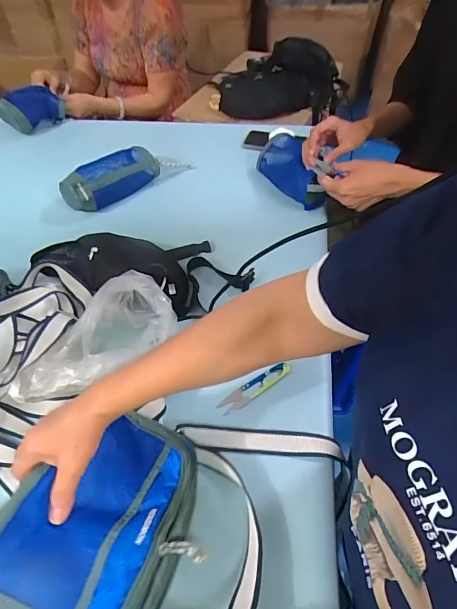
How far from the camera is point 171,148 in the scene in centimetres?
110.2

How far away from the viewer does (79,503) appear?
376 millimetres

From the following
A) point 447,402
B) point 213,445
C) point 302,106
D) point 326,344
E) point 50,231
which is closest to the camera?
point 447,402

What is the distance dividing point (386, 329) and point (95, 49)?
123.3 cm

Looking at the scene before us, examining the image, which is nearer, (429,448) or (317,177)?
(429,448)

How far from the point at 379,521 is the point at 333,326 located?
0.148 metres

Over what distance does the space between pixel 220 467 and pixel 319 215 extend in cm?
57.5

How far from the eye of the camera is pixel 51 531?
13.95 inches

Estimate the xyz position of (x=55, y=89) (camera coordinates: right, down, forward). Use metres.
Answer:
(-0.495, -0.617, 1.118)

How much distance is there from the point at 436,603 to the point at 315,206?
2.348ft

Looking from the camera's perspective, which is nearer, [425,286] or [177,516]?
[425,286]

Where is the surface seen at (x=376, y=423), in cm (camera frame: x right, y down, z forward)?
(10.3, 8.2, 27.1)

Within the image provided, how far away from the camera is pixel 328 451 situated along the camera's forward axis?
1.677ft

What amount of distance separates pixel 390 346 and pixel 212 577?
1.153ft

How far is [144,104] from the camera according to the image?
1243 mm

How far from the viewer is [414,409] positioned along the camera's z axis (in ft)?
0.794

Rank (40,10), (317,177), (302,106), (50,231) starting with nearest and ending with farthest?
(317,177), (50,231), (302,106), (40,10)

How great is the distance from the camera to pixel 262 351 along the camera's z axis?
36.9 cm

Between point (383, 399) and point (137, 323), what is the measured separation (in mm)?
402

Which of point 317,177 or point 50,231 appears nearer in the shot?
point 317,177

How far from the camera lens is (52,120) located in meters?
1.034

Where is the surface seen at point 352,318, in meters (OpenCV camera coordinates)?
(0.095, 0.011, 0.298)

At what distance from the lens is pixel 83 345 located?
55.8cm
